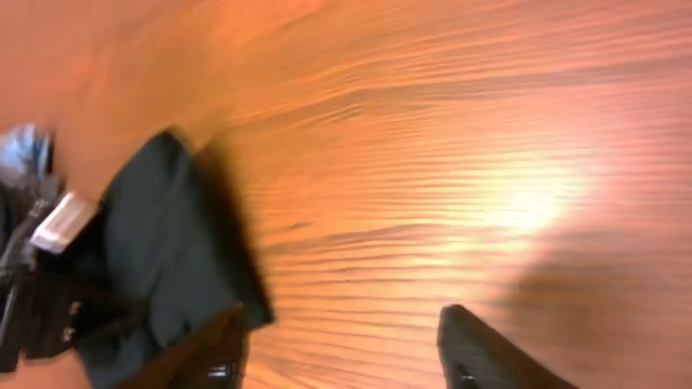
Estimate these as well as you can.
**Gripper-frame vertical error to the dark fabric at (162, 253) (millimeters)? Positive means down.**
112

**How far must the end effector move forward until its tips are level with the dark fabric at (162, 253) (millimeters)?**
196

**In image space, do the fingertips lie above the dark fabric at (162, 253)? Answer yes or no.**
No

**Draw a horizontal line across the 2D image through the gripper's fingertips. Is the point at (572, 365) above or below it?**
Below

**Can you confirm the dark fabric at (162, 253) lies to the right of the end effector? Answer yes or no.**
No

